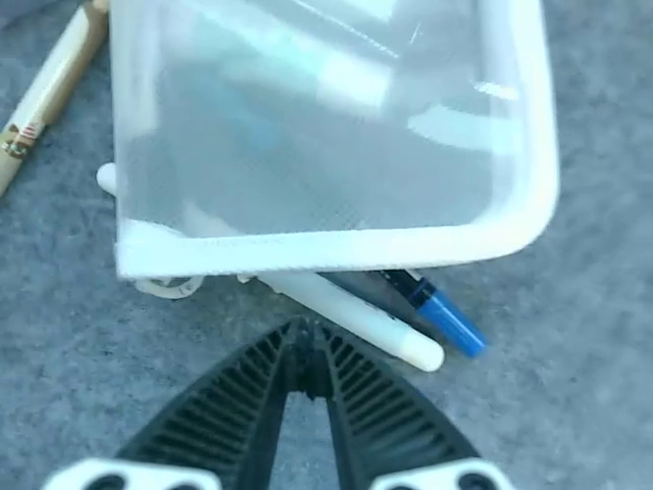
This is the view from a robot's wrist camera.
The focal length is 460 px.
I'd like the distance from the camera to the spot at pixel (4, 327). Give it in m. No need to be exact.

0.18 metres.

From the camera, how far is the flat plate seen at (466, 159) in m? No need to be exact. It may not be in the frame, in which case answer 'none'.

none

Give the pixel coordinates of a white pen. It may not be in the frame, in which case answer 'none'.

(347, 311)

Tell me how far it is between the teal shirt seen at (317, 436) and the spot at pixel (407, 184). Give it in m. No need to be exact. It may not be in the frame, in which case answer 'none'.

none

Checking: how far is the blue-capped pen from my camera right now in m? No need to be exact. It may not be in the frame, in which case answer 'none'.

0.16 metres.

